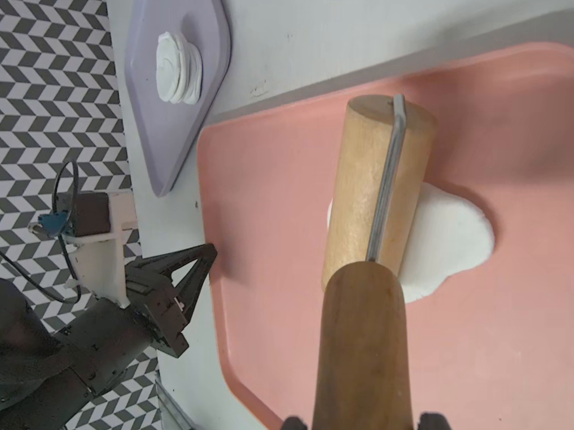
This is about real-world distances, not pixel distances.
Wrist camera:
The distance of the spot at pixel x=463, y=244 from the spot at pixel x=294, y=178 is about 14.7cm.
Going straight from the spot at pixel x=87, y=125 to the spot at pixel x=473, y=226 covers 75.2cm.
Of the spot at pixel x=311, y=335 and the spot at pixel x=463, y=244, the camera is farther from the spot at pixel x=311, y=335.
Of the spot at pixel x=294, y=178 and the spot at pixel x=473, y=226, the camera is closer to the spot at pixel x=473, y=226.
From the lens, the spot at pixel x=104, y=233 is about 34.7cm away.
